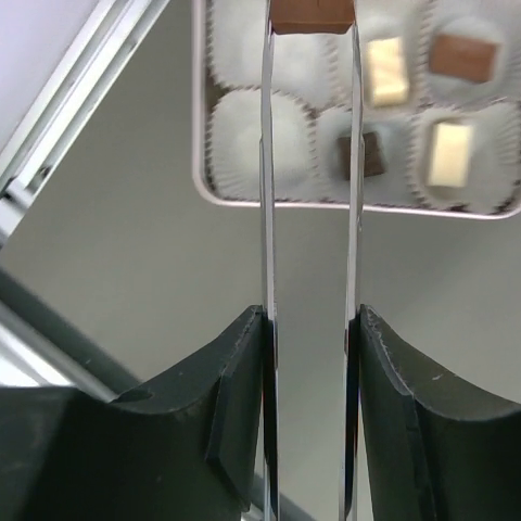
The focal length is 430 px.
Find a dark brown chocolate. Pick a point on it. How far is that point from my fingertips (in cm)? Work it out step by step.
Where the fingertips would meet: pixel (311, 315), depth ≈ 14.9 cm
Dark brown chocolate: pixel (294, 16), depth ≈ 11.7 cm
Forward = object depth - fingertip depth = 11.7 - 14.9 = -3.2 cm
Right of the fingertips ≈ -0.5 cm
Down from the fingertips ≈ -8.7 cm
Distance = sqrt(forward^2 + right^2 + down^2) = sqrt((-3.2)^2 + (-0.5)^2 + (-8.7)^2) = 9.3 cm
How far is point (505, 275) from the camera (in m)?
0.285
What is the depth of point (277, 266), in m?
0.297
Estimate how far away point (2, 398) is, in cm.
3.4
